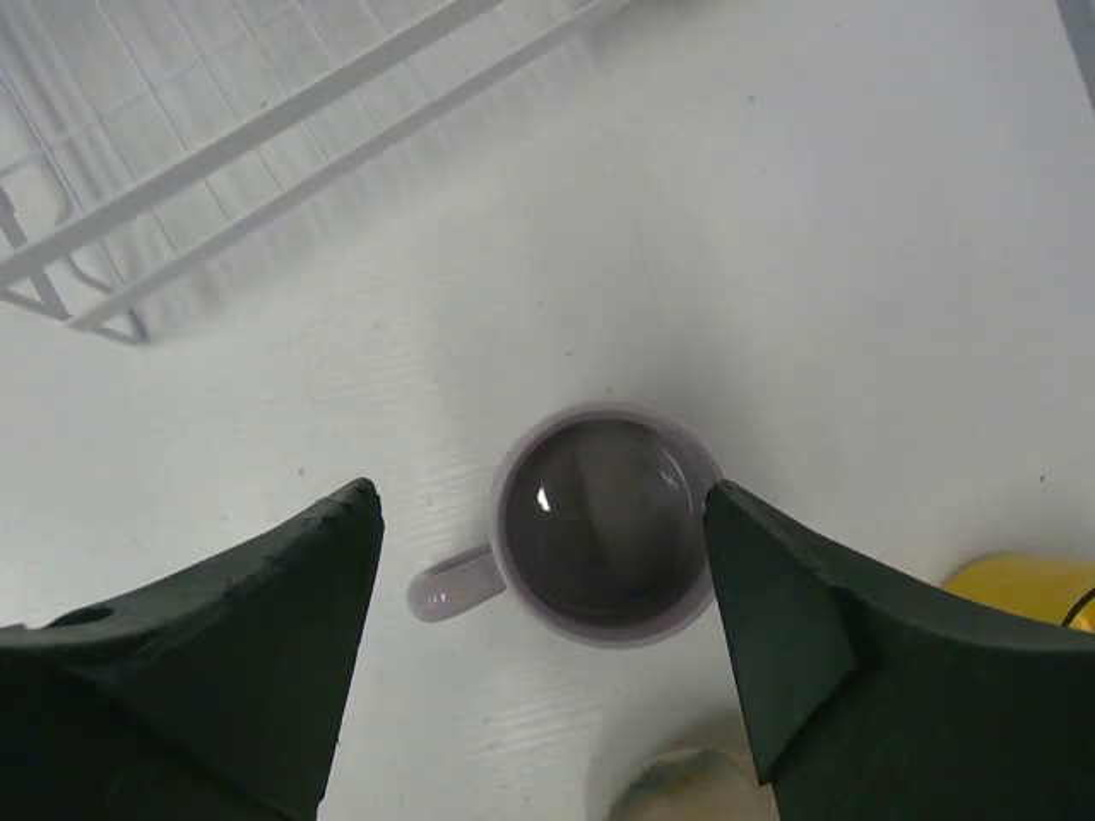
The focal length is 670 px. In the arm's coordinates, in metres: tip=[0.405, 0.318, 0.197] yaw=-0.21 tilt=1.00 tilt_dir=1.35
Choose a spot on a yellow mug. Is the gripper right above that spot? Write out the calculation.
Yellow mug: at (1044, 589)
Where the gripper would land: (540, 493)
Gap right in the image ≈ 0.200 m
Gap up in the image ≈ -0.038 m
Image right, in the arm's axes = (cos(yaw), sin(yaw)) = (cos(-0.21), sin(-0.21)) = (0.978, -0.208)
Image up, in the arm's axes = (-sin(yaw), cos(yaw)) = (0.208, 0.978)
Move = gap right × image right + gap up × image up = 0.200 × (0.978, -0.208) + (-0.038) × (0.208, 0.978) = (0.188, -0.079) m
Target = tip + move = (0.405, 0.318) + (0.188, -0.079) = (0.593, 0.239) m
Length of the move = √(0.188² + (-0.079)²) = 0.204 m
Lined up (within 0.02 m)? 0.204 ≥ 0.02, so no
